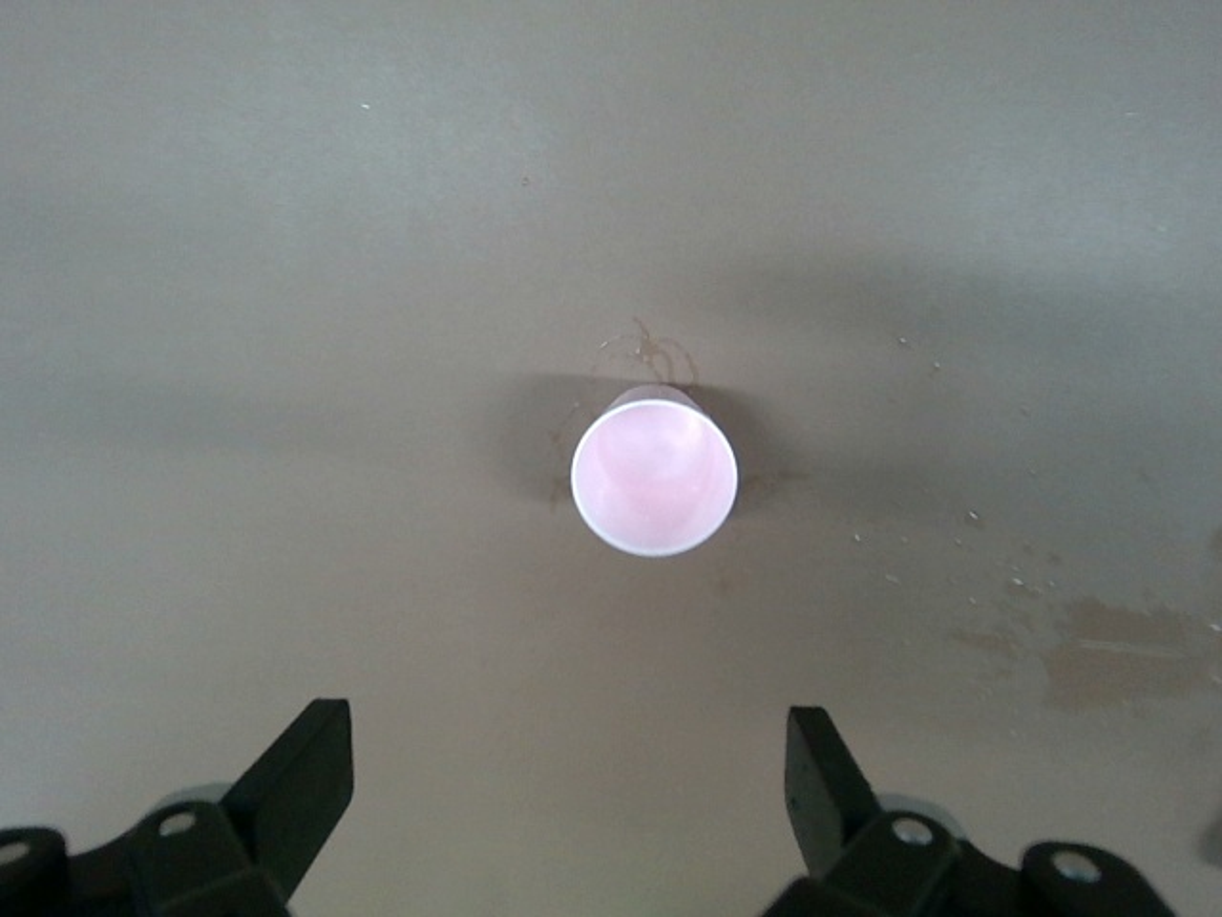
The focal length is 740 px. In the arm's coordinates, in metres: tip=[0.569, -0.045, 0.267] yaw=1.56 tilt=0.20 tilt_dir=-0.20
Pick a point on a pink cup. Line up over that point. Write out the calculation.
Pink cup: pixel (655, 472)
Where the gripper would land: (616, 441)
Offset right in the image ≈ 0.023 m
Offset up in the image ≈ -0.019 m
Image right, in the arm's axes = (cos(yaw), sin(yaw)) = (cos(1.56), sin(1.56)) = (0.011, 1.000)
Image up, in the arm's axes = (-sin(yaw), cos(yaw)) = (-1.000, 0.011)
Move = offset right × image right + offset up × image up = 0.023 × (0.011, 1.000) + (-0.019) × (-1.000, 0.011) = (0.019, 0.023) m
New position = tip + move = (0.569, -0.045) + (0.019, 0.023) = (0.588, -0.022) m
Distance to move = √(0.019² + 0.023²) = 0.030 m
Lined up to begin with (within 0.02 m)? 0.030 ≥ 0.02, so no
